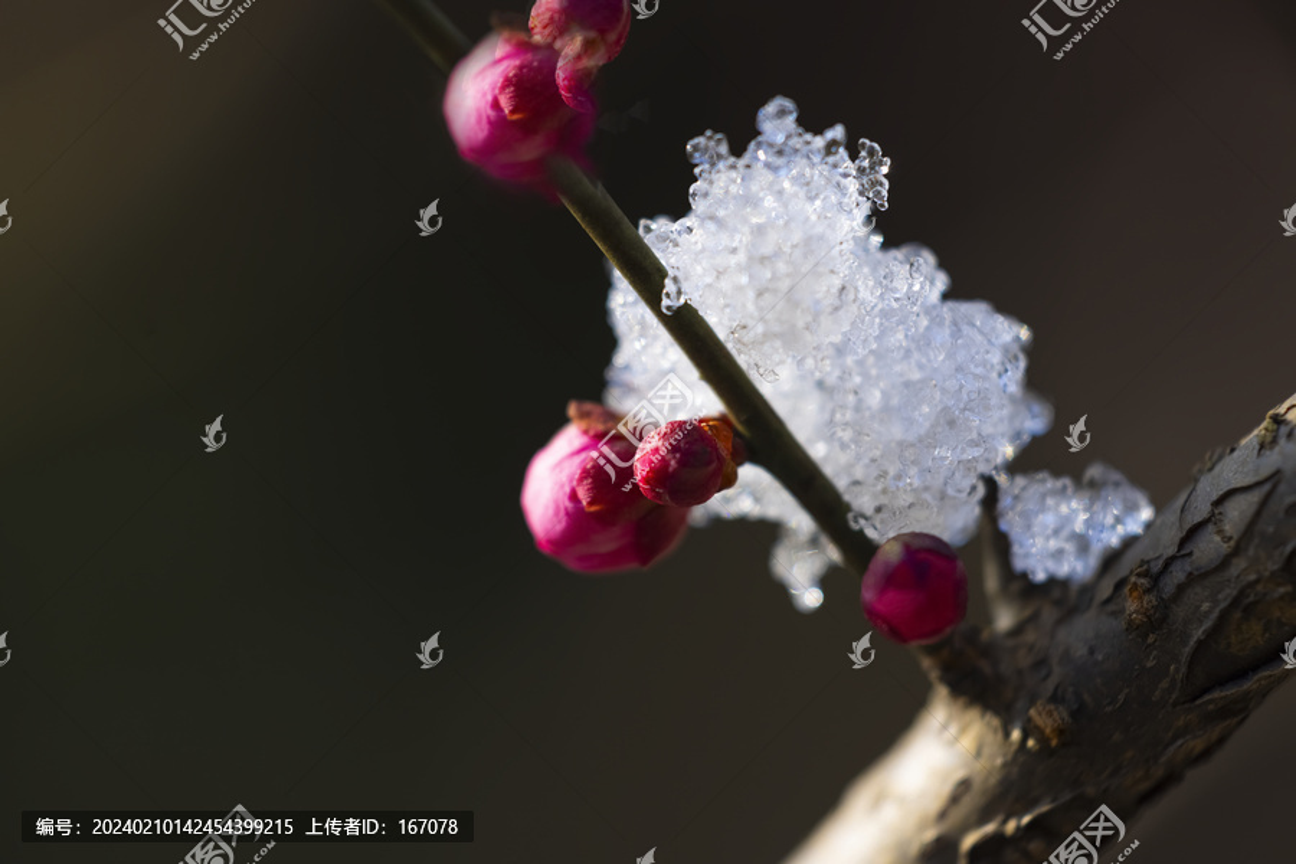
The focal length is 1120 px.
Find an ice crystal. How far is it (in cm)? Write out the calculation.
Location: (830, 343)
Endpoints: (687, 149), (968, 537)
Size in pixels = sqrt((968 - 687)^2 + (537 - 149)^2) = 479 px
Physical size ≈ 2.4 cm
Distance from the camera = focal length * physical size / size in pixels = 1120 * 2.4 / 479 = 5.6 cm
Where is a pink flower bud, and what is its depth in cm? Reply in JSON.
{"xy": [595, 500], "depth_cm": 5.1}
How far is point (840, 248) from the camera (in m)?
0.054
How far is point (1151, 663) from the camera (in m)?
0.051
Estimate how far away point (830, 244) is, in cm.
5.4
